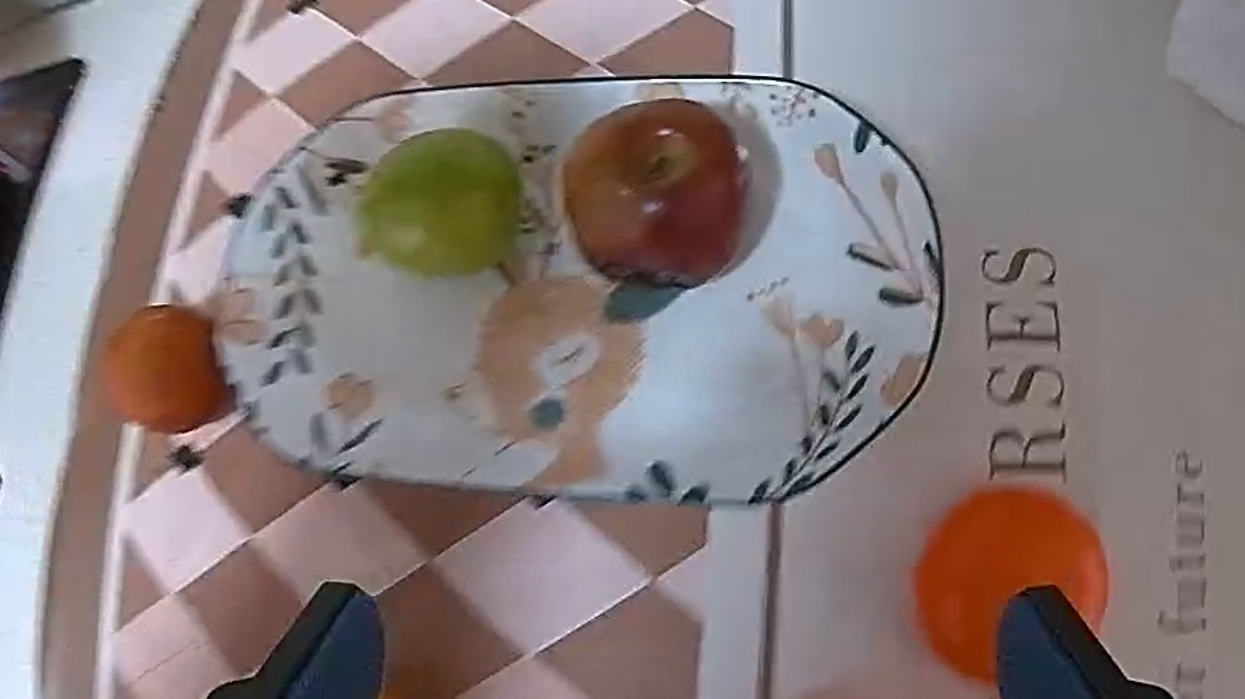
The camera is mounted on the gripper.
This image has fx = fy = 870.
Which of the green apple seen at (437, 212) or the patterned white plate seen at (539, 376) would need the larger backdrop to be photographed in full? the patterned white plate
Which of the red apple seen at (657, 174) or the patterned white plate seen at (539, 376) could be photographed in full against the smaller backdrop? the red apple
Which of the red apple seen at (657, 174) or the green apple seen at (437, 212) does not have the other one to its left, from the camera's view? the green apple
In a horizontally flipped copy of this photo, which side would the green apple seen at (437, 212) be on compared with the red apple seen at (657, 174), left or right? right
